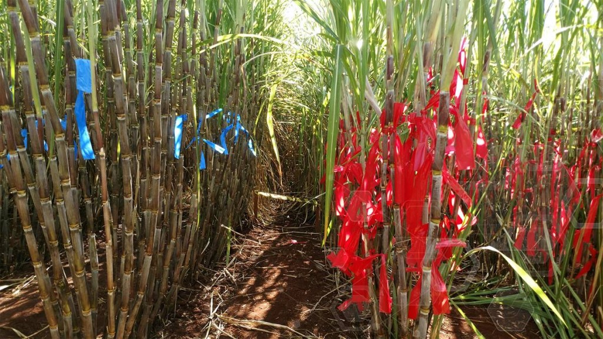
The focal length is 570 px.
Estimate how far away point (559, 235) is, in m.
2.145
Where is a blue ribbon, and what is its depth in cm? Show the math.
Location: (79, 106)
Edge pixels: (82, 59), (85, 159)
Apparent span = √((85 - 82)² + (159 - 59)²) = 100 px
Real span ≈ 29.5 cm
Depth = focal length × real span / apparent span = 570 × 29.5 / 100 = 168.2 cm
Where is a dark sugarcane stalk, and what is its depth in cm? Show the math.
Location: (181, 170)
Edge pixels: (164, 315), (183, 1)
Apparent span = √((183 - 164)² + (315 - 1)²) = 315 px
Real span ≈ 115.7 cm
Depth = focal length × real span / apparent span = 570 × 115.7 / 315 = 209.4 cm
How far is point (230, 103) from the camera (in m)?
2.573
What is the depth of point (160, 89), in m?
1.697
